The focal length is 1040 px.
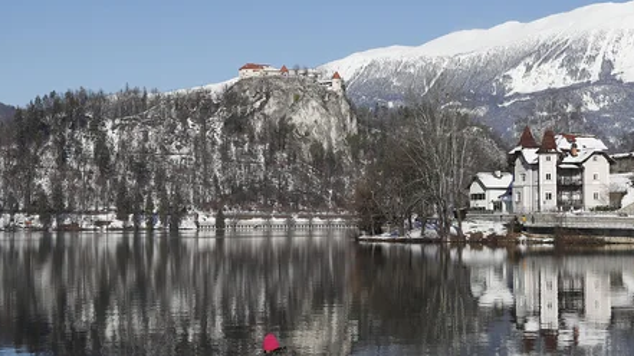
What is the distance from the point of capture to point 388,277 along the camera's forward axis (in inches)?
2289

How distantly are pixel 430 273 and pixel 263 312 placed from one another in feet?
70.5

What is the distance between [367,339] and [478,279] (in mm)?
24966

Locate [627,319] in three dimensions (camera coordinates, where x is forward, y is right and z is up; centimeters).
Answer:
(3676, 1104, -503)

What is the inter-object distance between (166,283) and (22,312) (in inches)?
588

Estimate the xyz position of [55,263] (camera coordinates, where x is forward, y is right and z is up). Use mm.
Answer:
(79179, -19968, -6533)

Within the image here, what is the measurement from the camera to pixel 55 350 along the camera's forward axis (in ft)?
106

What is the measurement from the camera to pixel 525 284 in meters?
52.1

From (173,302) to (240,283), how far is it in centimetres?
1022

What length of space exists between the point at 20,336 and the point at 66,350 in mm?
4299

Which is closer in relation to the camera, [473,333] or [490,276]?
[473,333]

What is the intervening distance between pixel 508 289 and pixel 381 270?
15.0 metres

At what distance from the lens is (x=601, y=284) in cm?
5136

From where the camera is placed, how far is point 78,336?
3535cm

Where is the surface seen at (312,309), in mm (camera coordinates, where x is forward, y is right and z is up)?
(41934, -174, -5327)

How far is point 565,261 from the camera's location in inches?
2754

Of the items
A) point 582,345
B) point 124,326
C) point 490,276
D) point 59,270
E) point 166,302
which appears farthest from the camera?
point 59,270

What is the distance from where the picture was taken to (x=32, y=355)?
31.3 meters

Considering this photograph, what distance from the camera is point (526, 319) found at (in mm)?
37397

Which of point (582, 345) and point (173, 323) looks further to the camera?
point (173, 323)

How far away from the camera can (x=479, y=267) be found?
66162 mm

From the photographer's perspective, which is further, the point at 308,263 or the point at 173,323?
the point at 308,263

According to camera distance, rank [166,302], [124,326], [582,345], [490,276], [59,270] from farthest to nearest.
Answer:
[59,270] > [490,276] > [166,302] > [124,326] > [582,345]
